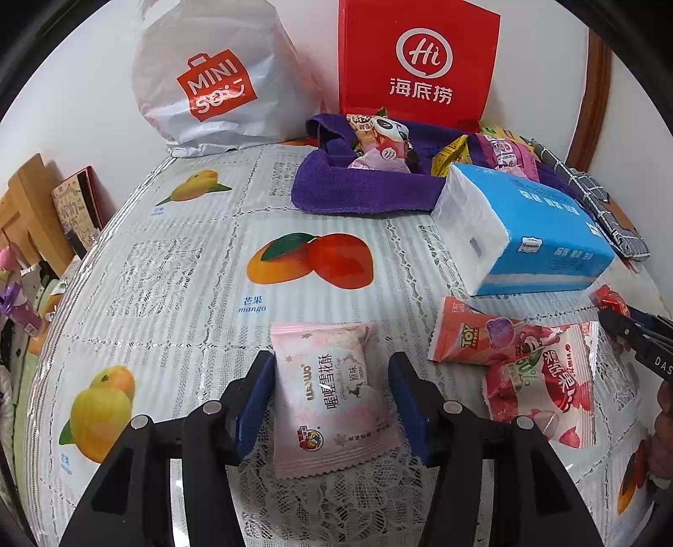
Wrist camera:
quick q: the blue tissue pack @ (525, 235) under 50 millimeters from the cam? Answer yes or no. -> no
quick q: the pink snack packet @ (332, 397) under 150 millimeters from the cam? Answer yes or no. -> yes
quick q: the bench @ (181, 269) under 110 millimeters from the cam? Answer yes or no. -> no
quick q: the purple towel @ (361, 189) under 290 millimeters from the cam? Answer yes or no. -> yes
quick q: the spot at (243, 390) under 41 millimeters from the cam? Answer yes or no. -> no
quick q: the spot at (388, 491) under 50 millimeters from the cam? Answer yes or no. -> no
Please tell me the depth of the spot at (378, 265) as seen from the camera. Answer in a sentence. -> Seen from the camera, the spot at (378, 265) lies at a depth of 168 millimeters.
Depth reading at the spot at (536, 346)? Answer in a sentence. -> From where the picture was taken, the spot at (536, 346) is about 105 millimeters away.
